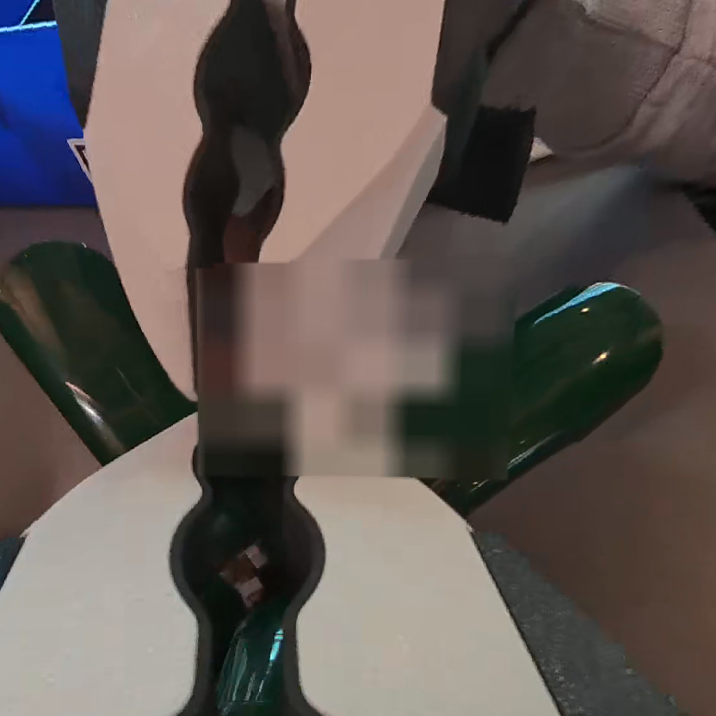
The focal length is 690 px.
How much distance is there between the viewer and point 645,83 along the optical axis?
10.76 inches

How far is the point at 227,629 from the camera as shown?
0.399ft

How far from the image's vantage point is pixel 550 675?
7.4cm

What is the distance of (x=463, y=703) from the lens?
0.069m

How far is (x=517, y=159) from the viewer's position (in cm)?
16.1

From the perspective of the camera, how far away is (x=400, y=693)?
0.069m
